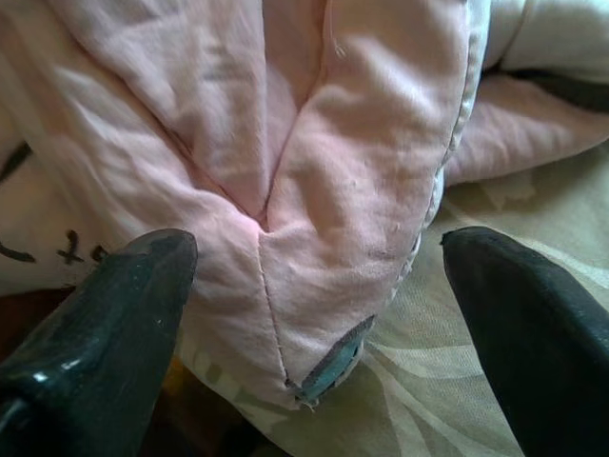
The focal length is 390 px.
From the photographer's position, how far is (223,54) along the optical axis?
0.336ft

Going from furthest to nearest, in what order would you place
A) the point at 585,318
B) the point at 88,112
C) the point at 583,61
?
the point at 583,61, the point at 88,112, the point at 585,318

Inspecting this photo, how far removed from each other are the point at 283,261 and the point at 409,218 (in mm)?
37

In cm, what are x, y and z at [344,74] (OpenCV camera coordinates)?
(1.2, -4.3, 10.7)

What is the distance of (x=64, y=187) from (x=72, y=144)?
1.7 centimetres

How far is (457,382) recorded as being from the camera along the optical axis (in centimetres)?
12.7

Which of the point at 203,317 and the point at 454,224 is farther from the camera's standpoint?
the point at 454,224

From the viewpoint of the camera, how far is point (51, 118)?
4.09 inches

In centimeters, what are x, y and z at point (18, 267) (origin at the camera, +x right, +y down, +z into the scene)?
(-10.6, 1.5, 14.1)

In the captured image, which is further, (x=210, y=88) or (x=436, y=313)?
(x=436, y=313)

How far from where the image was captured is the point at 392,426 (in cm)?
13.3

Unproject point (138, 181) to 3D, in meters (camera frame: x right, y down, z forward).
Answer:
(-0.045, -0.012, 0.103)

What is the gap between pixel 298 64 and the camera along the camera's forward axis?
0.110 metres

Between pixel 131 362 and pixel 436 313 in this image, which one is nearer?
pixel 131 362

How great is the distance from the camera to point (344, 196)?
0.344 ft

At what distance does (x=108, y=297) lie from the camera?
0.204ft

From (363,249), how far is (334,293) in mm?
15

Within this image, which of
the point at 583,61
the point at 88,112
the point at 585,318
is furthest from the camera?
the point at 583,61

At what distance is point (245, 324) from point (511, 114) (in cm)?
10.8

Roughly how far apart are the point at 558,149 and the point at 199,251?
125 millimetres

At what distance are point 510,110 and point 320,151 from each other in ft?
0.225

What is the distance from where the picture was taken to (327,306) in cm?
10.5

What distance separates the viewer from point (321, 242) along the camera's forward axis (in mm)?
104
